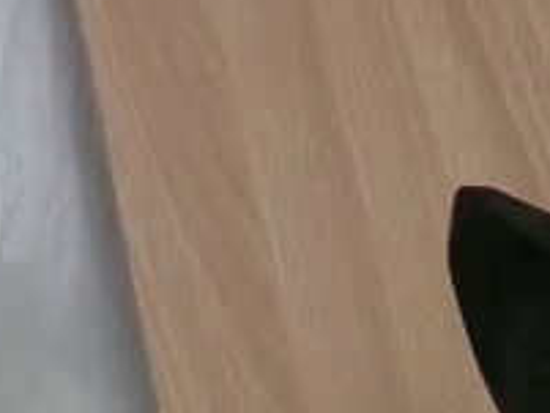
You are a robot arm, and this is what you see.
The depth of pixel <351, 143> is 31 cm.
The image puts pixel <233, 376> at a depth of 29 cm.
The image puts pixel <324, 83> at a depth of 31 cm.
